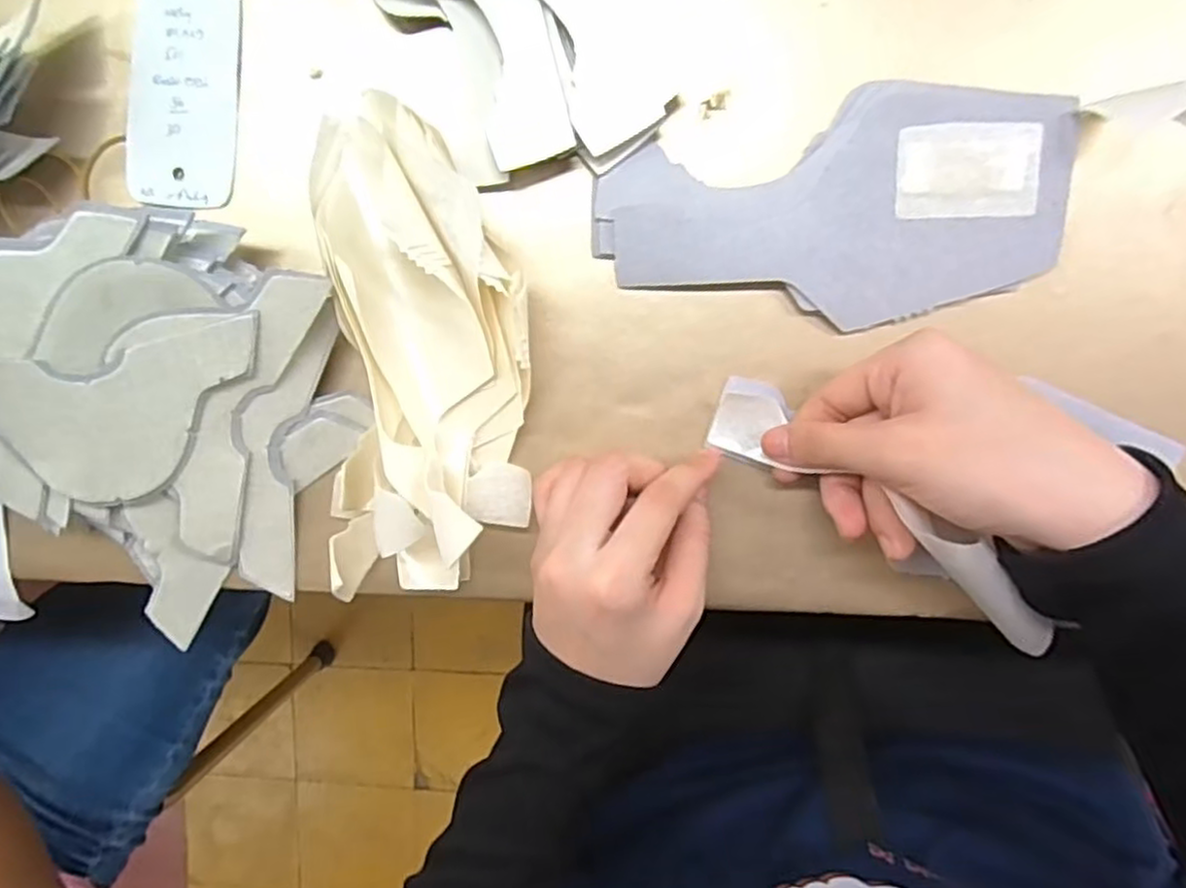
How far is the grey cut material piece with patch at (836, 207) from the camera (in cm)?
29.8
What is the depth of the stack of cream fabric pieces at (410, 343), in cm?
30.6
